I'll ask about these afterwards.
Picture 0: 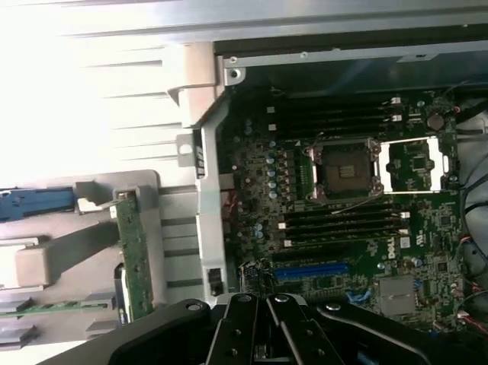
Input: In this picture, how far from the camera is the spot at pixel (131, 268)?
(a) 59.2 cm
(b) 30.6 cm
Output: (b)
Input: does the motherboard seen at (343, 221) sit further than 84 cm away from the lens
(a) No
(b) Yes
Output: (a)
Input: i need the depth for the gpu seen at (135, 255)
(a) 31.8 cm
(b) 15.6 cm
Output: (a)
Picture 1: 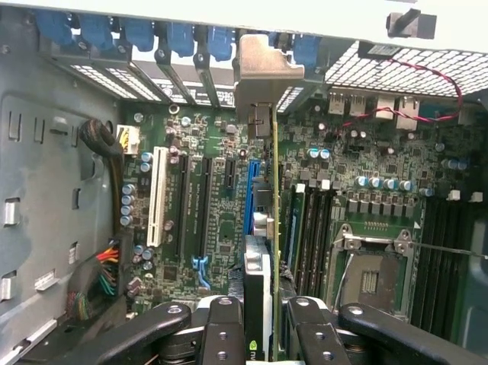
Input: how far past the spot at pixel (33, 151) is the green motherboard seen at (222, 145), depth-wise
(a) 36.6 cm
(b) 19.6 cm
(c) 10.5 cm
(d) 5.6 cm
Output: (c)
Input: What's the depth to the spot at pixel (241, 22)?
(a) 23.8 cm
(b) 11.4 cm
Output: (b)
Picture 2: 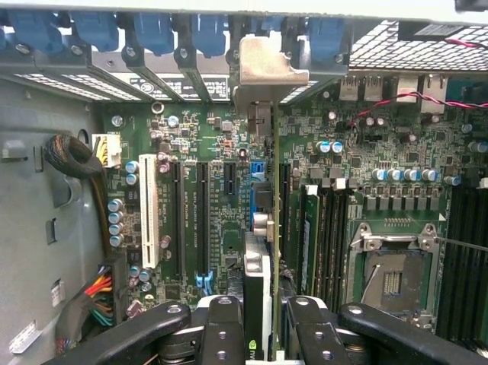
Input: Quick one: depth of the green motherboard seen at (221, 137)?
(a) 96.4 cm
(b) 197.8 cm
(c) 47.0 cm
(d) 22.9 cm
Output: (d)
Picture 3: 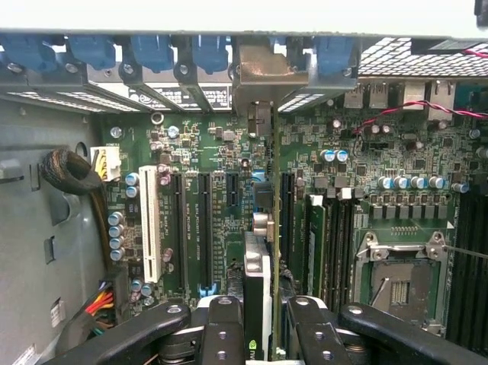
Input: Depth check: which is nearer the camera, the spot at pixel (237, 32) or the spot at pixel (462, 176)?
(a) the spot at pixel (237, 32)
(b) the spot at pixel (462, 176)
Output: (a)
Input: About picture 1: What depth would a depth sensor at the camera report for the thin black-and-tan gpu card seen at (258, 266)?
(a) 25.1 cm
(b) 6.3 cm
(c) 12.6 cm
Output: (c)
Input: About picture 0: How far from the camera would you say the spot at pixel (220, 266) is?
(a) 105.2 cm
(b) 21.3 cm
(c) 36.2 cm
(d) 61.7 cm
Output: (b)
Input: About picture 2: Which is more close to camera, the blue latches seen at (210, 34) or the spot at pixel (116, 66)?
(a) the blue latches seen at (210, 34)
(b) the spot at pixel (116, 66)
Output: (a)
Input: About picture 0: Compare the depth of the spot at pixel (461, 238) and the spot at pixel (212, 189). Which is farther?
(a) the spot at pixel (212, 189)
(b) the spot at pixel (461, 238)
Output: (b)
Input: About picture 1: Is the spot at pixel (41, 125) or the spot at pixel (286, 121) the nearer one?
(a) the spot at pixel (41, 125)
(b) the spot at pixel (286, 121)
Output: (a)
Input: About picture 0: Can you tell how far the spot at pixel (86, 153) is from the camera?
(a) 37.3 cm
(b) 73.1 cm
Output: (a)
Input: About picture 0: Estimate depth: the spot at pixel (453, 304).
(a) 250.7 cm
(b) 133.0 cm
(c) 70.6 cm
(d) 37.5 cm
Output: (d)
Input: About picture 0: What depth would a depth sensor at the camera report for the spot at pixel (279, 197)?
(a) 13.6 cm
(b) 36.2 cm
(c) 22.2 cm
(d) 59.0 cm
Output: (b)
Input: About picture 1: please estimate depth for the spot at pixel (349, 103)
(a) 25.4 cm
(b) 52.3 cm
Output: (a)
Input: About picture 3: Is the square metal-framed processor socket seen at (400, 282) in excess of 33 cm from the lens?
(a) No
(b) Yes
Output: (a)
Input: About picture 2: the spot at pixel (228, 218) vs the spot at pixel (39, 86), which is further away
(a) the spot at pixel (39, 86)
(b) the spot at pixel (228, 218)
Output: (b)
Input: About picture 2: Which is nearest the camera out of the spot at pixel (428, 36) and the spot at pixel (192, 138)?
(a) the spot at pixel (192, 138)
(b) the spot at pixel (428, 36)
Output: (b)
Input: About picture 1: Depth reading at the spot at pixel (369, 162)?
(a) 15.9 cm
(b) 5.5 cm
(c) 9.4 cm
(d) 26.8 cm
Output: (d)
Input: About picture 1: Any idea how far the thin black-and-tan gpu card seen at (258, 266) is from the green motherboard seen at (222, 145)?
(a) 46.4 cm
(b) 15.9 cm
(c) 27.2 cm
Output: (b)
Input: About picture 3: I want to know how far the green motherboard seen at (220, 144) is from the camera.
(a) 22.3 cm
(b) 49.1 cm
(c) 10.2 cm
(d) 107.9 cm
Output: (a)
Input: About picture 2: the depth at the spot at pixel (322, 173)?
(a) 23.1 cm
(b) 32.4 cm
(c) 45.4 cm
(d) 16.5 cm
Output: (a)
